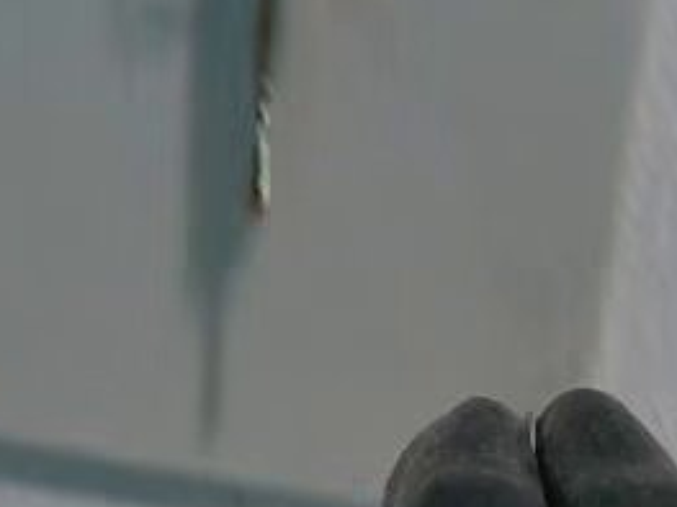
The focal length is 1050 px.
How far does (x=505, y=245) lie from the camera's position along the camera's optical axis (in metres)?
0.184

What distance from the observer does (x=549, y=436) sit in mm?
89

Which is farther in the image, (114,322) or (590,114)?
(114,322)

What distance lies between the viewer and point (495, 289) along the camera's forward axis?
186 mm

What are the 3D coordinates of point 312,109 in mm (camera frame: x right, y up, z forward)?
(-4, 25, 187)

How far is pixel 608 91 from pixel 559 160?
0.014 meters

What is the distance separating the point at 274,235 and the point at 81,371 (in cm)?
5.3

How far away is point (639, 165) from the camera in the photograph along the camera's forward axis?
17.7cm

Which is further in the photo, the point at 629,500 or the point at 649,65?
the point at 649,65

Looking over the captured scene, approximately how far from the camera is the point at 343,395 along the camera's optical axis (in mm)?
199

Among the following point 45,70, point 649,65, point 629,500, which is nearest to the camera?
point 629,500

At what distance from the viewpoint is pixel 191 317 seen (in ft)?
0.669

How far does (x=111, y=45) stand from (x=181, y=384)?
2.56 inches

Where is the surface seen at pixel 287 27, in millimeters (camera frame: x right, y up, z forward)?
(-8, 38, 185)

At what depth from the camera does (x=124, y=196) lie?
0.201 meters

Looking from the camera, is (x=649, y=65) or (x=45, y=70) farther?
(x=45, y=70)

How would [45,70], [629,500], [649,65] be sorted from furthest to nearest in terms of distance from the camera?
1. [45,70]
2. [649,65]
3. [629,500]

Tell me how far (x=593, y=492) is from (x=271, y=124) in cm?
12.7

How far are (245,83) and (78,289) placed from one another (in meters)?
0.054

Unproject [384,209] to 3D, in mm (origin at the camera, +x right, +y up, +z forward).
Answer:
(9, 8, 188)

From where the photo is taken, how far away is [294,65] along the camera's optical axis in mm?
186

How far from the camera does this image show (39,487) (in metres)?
0.228

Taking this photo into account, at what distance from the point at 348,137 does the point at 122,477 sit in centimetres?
9.0
